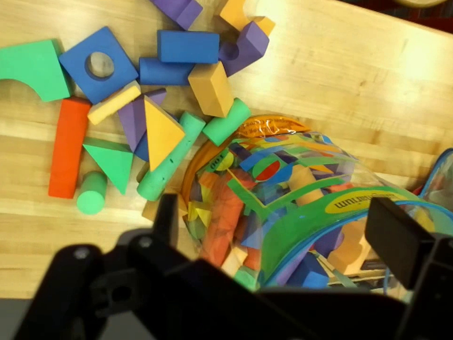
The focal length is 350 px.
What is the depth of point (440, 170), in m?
0.596
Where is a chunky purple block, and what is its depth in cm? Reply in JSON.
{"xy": [240, 53], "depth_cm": 46.7}
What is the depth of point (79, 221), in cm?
58.1
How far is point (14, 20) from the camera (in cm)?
44.8
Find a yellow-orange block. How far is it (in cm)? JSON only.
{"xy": [209, 83], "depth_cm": 46.6}
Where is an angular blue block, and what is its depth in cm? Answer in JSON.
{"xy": [98, 88], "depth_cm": 47.0}
